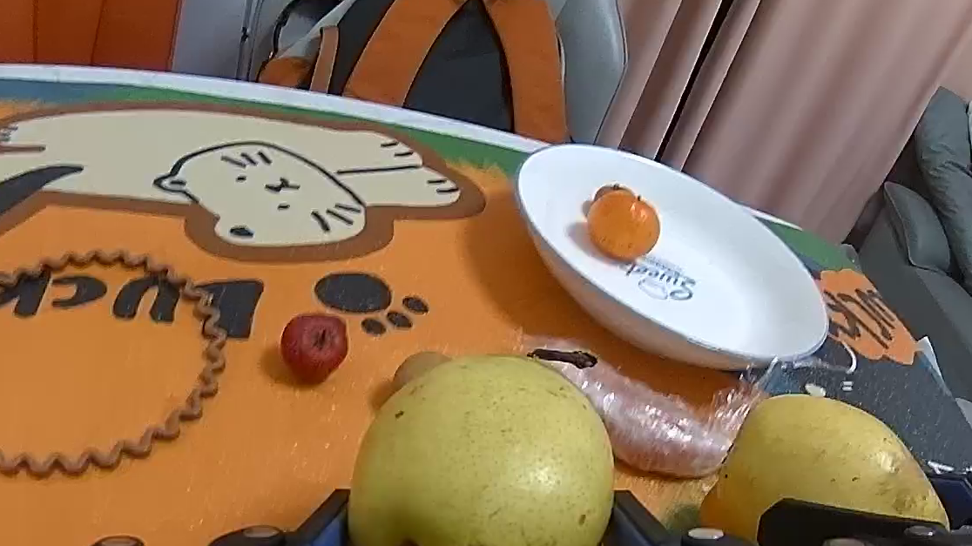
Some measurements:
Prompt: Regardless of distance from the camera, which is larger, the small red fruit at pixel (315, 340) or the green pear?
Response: green pear

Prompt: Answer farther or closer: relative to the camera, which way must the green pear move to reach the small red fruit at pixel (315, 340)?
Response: farther

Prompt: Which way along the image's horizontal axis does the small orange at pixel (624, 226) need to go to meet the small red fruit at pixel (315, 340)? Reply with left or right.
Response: left

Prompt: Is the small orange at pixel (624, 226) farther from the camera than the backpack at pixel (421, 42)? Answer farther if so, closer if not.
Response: closer

